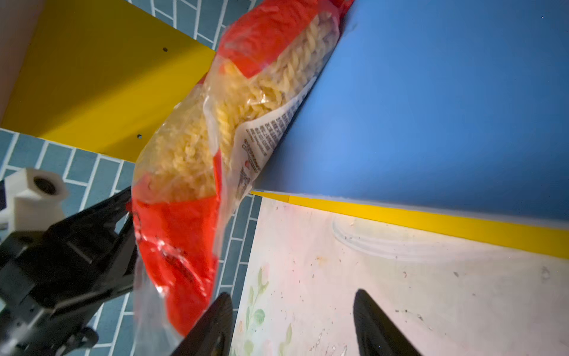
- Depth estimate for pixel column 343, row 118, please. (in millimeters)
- 108 millimeters
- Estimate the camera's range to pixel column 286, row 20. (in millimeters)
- 124 millimeters
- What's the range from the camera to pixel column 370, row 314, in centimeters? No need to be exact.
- 8 centimeters
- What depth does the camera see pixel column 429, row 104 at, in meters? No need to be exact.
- 0.07 meters
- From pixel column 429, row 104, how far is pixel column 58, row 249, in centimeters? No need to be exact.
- 24 centimeters
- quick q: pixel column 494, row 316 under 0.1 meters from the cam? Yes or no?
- no
